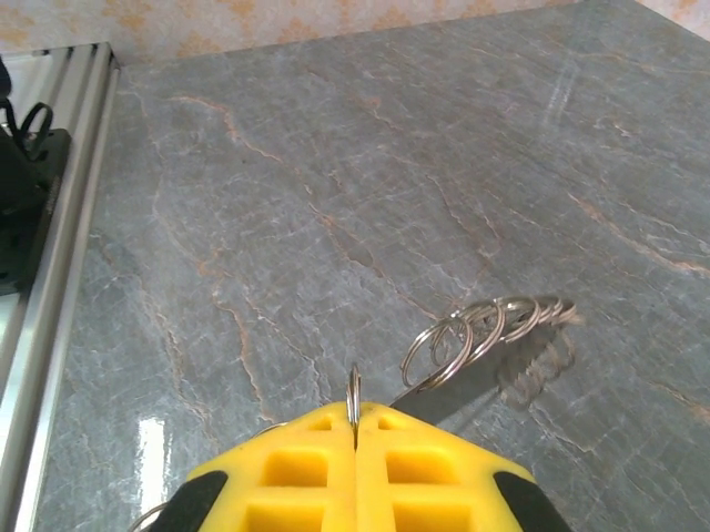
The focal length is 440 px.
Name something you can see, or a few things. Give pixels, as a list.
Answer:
- keyring (488, 324)

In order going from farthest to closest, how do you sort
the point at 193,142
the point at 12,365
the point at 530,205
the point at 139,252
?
the point at 193,142 > the point at 530,205 > the point at 139,252 > the point at 12,365

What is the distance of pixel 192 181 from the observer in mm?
381

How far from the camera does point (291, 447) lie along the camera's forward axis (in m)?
0.07

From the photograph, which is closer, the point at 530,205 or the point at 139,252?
the point at 139,252

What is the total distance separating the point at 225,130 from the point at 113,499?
0.33 m

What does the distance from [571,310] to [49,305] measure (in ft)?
1.17

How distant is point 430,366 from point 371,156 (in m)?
0.21

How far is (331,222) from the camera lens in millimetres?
344

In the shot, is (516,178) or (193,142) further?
(193,142)

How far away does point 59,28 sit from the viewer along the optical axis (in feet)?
1.77

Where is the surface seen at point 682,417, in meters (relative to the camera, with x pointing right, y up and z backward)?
(0.181, -0.087, -0.240)

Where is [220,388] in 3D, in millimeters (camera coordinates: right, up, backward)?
(-83, -75, -258)

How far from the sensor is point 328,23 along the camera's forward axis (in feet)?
2.04

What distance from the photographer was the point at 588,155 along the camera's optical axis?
0.39m

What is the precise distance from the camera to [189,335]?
282 millimetres

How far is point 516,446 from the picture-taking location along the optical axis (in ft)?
0.76
